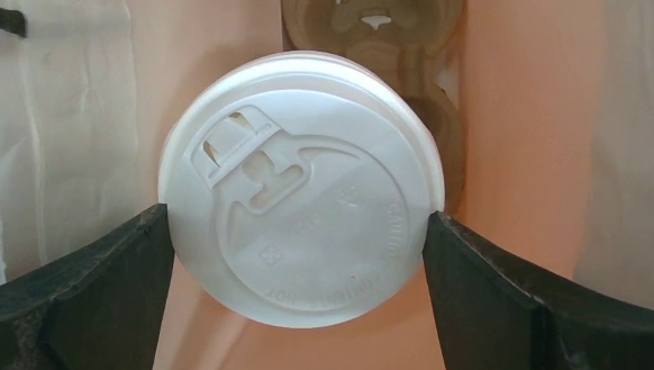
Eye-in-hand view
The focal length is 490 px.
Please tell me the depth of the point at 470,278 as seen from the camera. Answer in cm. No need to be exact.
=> Around 11 centimeters.
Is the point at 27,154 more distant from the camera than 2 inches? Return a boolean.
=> True
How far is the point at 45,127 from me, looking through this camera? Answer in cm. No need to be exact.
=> Around 11 centimeters.
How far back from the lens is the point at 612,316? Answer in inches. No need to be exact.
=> Around 3 inches.
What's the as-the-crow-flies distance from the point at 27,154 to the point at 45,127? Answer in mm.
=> Around 8 millimeters.
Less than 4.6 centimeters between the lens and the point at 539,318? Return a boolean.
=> False
